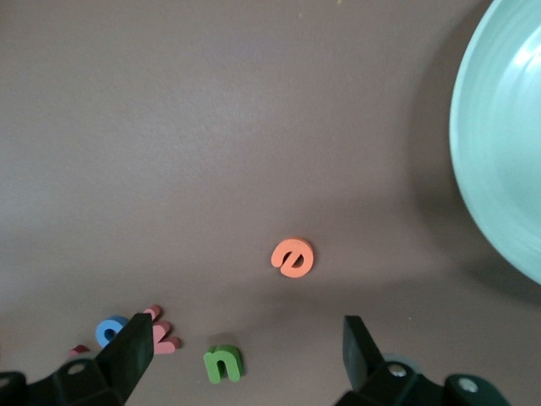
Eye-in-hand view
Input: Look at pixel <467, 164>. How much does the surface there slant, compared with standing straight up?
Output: 40°
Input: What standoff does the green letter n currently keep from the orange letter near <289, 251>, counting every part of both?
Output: 6.5 cm
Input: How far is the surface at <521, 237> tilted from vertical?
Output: 59°
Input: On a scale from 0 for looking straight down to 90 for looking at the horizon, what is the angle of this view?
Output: 12°
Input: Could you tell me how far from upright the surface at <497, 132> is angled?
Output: 81°
